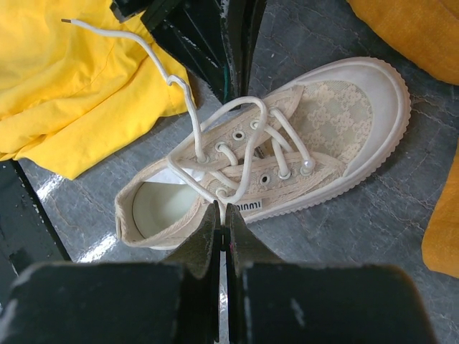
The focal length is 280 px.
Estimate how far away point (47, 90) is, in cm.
30.5
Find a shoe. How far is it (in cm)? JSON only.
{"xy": [332, 125], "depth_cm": 20.5}
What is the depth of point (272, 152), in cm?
20.2
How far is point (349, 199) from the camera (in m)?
0.240
